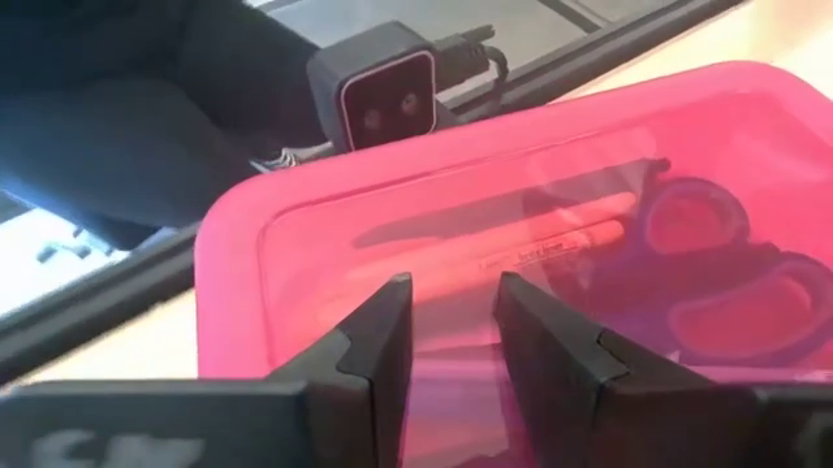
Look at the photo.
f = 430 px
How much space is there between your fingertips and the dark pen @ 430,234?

3.5 centimeters

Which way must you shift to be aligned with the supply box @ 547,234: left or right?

Right

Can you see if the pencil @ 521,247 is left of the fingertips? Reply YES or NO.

NO

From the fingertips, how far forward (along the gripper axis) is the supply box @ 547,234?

4.1 centimeters

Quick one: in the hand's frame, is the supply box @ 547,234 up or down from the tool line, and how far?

0.5 centimeters up

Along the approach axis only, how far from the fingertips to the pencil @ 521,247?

3.7 centimeters

